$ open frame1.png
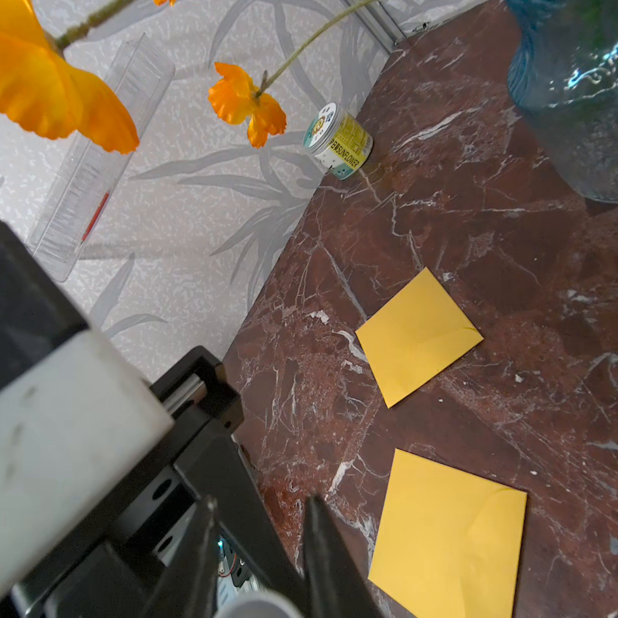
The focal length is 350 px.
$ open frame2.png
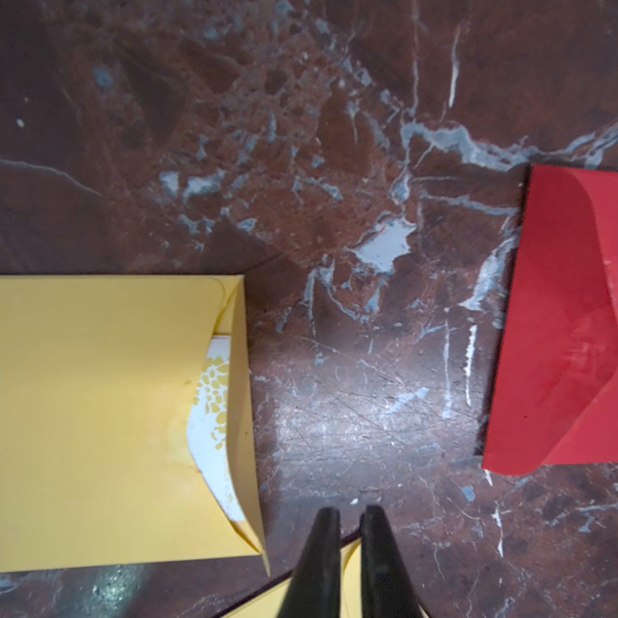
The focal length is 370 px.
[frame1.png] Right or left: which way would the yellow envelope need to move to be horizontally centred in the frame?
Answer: left
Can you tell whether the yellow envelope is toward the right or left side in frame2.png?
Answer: left
